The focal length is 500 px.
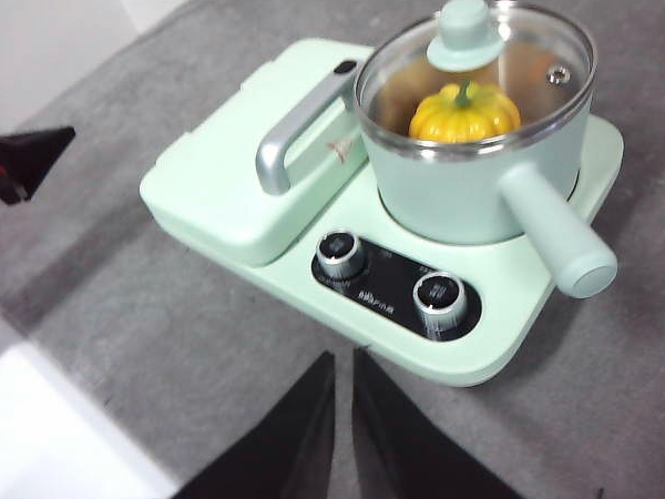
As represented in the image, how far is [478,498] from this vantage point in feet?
0.217

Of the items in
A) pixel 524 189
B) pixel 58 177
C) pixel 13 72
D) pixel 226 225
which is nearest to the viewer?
pixel 524 189

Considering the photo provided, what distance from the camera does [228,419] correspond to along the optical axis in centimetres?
38.4

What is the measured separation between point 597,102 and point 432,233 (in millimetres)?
266

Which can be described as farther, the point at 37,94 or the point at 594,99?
the point at 37,94

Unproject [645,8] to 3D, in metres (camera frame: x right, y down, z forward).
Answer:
(0.358, -0.276, 0.564)

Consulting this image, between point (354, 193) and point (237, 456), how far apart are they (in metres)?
0.354

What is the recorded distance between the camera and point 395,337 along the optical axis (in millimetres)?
327

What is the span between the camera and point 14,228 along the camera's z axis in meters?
0.621

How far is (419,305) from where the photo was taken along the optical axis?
31.7cm

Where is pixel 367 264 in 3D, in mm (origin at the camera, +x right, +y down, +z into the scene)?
(26, 11, 368)

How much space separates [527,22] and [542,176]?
12.3 centimetres

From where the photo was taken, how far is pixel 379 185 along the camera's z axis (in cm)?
37.7

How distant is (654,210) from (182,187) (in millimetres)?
390

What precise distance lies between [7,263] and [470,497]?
2.123ft

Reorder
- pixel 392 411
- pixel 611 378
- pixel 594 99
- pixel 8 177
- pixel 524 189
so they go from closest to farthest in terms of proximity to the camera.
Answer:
pixel 392 411, pixel 524 189, pixel 611 378, pixel 8 177, pixel 594 99

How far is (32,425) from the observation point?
1.409 feet

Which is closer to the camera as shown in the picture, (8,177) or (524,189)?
(524,189)

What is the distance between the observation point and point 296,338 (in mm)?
413

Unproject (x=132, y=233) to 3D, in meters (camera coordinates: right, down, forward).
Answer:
(-0.220, -0.018, 0.557)

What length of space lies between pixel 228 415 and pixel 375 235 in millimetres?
178

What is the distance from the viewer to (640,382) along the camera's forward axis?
32.2 cm
